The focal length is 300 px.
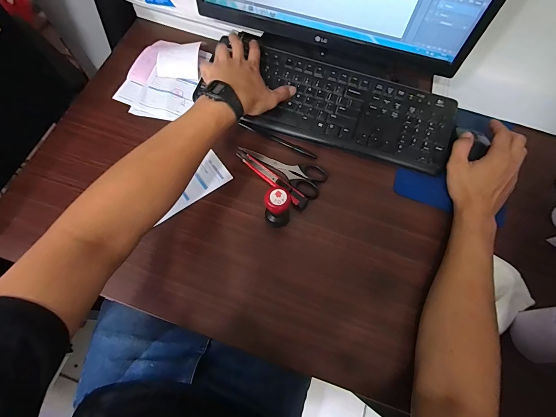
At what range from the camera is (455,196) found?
1.445ft

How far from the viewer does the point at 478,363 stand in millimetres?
324

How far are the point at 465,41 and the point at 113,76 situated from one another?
1.925 feet

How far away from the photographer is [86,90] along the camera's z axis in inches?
21.79

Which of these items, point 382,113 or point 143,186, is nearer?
point 143,186

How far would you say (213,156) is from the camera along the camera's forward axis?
1.655ft

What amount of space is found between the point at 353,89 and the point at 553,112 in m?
0.36

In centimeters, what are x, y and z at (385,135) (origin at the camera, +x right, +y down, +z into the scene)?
(17.9, -12.1, 50.0)

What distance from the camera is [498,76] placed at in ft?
1.79

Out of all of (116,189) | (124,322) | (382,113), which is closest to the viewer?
(116,189)

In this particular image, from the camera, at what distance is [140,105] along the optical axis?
1.749ft

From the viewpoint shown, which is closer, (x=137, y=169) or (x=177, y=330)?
(x=137, y=169)

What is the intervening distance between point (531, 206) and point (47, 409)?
117.6cm

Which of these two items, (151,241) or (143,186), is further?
(151,241)

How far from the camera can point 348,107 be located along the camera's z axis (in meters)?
0.52

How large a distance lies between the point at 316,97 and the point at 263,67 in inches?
4.45

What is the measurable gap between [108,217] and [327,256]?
0.979 feet

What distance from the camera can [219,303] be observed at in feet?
1.40

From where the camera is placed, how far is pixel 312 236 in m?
0.47

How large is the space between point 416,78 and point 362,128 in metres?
0.17

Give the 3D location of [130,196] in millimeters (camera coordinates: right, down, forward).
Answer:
(-157, -13, 318)

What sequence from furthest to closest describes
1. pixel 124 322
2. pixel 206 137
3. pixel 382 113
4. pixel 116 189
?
pixel 124 322
pixel 382 113
pixel 206 137
pixel 116 189

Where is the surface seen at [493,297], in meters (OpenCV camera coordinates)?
(0.275, 0.114, 0.384)
